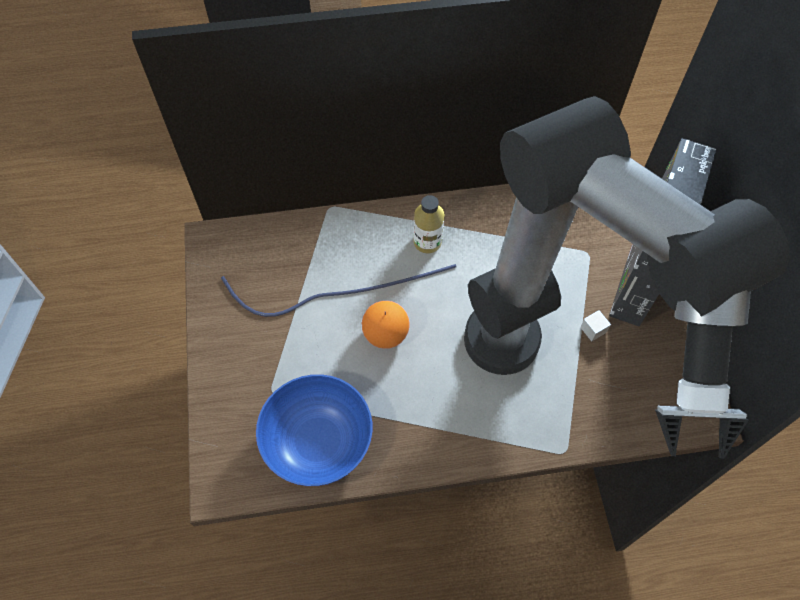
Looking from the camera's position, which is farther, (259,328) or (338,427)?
(259,328)

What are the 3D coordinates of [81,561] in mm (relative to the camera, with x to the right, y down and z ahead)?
(-853, 700, 2075)

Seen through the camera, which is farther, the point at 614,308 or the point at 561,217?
the point at 614,308

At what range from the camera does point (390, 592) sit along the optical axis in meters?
2.038

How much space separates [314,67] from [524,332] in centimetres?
61.4

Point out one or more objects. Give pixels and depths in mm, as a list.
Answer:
- bottle [428, 225]: 1377 mm

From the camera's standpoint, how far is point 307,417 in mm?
1296

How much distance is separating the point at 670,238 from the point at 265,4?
1.540 meters

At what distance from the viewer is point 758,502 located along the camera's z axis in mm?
2151

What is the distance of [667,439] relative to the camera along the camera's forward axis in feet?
2.940

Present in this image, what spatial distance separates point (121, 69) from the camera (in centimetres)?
292.5

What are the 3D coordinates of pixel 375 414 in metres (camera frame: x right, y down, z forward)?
(-0.041, 0.193, 1.304)

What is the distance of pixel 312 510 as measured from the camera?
7.021 ft

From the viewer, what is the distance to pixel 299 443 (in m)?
1.276

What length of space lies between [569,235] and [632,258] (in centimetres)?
16.9

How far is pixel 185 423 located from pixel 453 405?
120.2cm

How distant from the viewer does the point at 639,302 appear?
4.328 feet

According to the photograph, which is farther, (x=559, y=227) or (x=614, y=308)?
(x=614, y=308)
